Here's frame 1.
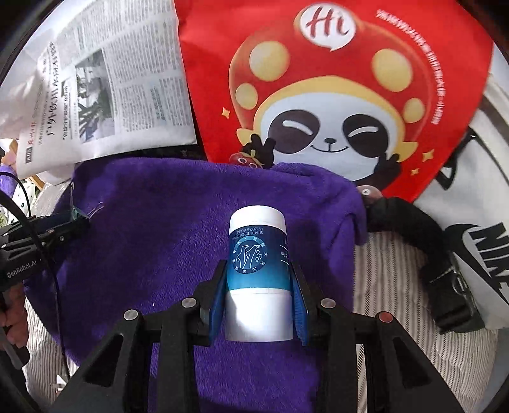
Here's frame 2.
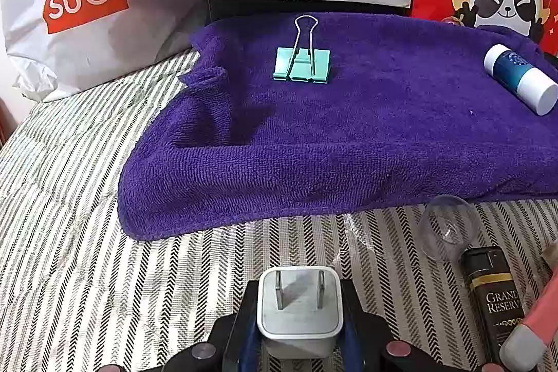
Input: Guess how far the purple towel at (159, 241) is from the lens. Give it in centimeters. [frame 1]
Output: 16.1 centimeters.
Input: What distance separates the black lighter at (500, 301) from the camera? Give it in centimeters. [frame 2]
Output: 11.0 centimeters.
